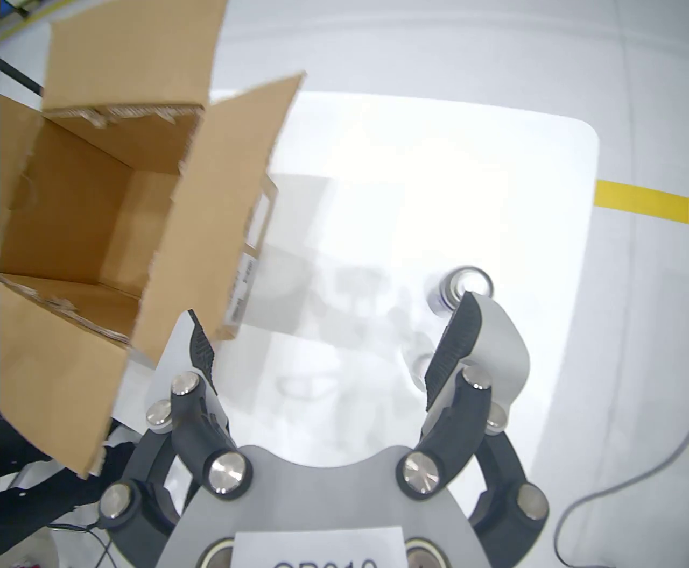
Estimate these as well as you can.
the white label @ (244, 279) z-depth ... 0.37 metres
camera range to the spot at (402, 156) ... 0.35 metres
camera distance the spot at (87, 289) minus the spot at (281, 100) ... 0.19 metres
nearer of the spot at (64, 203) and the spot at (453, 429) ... the spot at (453, 429)
